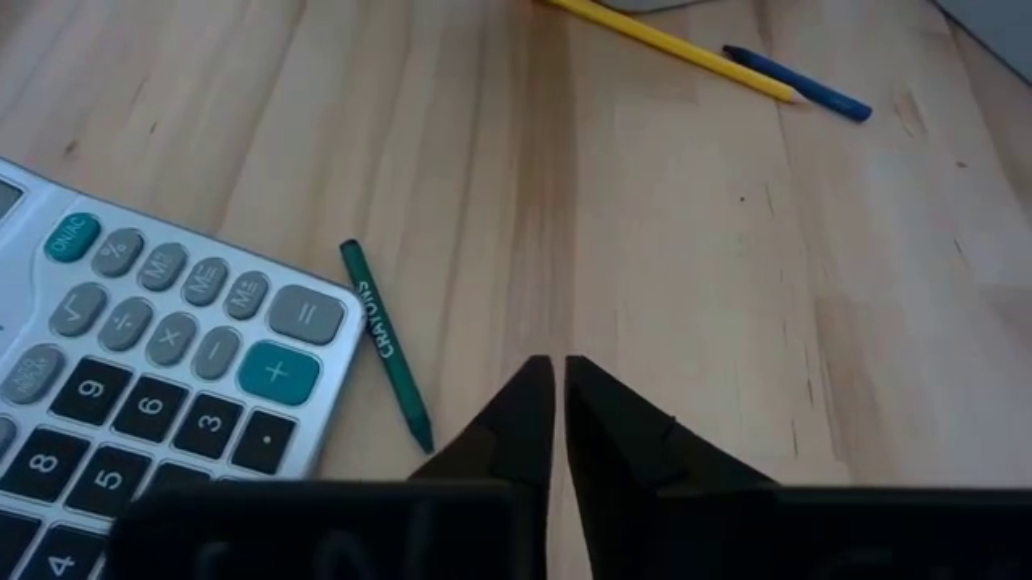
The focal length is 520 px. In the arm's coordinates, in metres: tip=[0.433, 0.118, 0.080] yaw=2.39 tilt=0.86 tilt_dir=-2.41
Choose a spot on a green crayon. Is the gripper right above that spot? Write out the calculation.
Green crayon: at (389, 345)
Spot straight below the gripper: (523, 467)
Error right in the picture: about -0.050 m
Error up in the picture: about 0.041 m
Picture right, in the arm's axes = (cos(yaw), sin(yaw)) = (cos(2.39), sin(2.39)) = (-0.731, 0.683)
Picture up, in the arm's axes = (-sin(yaw), cos(yaw)) = (-0.683, -0.731)
Move = error right * picture right + error up * picture up = -0.050 * (-0.731, 0.683) + 0.041 * (-0.683, -0.731) = (0.009, -0.064) m
Goal = tip + move = (0.433, 0.118) + (0.009, -0.064) = (0.442, 0.054) m
Distance to move = sqrt(0.009^2 + (-0.064)^2) = 0.065 m
Lined up (within 0.02 m)? 0.065 >= 0.02, so no
